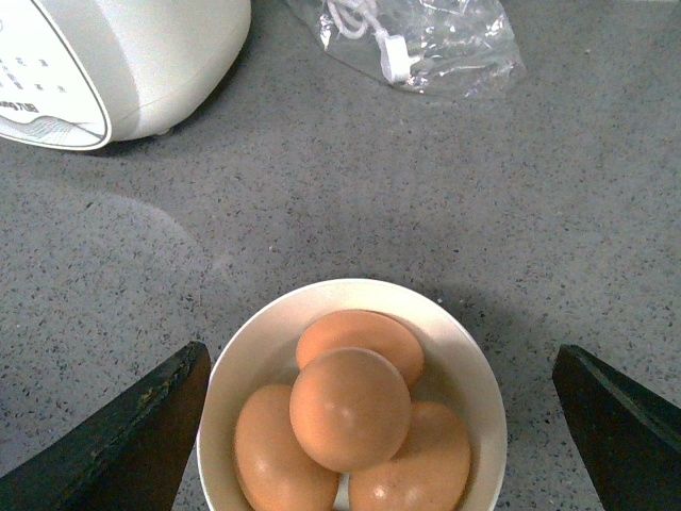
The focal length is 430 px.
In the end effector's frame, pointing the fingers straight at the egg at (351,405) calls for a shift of 0.005 meters left and 0.034 meters down.
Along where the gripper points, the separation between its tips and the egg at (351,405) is 0.015 meters.
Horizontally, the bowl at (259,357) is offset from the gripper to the left.
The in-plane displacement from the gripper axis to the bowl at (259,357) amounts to 0.045 meters left and 0.061 meters down.
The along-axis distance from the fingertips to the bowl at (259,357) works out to 0.065 meters.
